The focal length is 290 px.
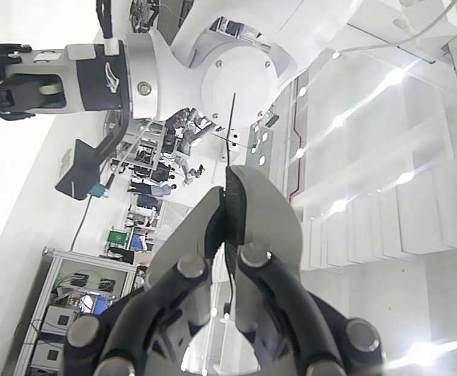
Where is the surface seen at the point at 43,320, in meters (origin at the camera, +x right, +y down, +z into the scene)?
(-1.898, 1.382, 2.838)

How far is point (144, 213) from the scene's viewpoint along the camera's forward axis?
5.614 meters

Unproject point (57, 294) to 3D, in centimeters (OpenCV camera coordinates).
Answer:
(-182.4, 115.6, 299.8)

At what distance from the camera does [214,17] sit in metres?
0.227

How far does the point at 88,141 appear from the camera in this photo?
337.9 cm

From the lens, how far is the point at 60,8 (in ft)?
1.588

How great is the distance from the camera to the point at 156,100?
0.246m

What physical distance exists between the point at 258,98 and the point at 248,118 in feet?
0.067

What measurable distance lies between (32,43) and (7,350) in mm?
3253

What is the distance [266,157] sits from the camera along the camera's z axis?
6.348 meters

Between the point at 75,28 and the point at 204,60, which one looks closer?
the point at 204,60

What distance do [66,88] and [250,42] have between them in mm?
155

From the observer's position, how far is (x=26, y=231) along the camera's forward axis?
2314mm

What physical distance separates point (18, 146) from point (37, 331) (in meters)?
3.187

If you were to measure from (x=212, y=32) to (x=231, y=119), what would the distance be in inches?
3.01

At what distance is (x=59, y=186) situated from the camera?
0.277 meters

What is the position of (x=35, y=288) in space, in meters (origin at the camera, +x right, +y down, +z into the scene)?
(-2.046, 1.072, 2.940)

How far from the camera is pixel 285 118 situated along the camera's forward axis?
621.8 centimetres

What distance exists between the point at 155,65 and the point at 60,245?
3943 millimetres
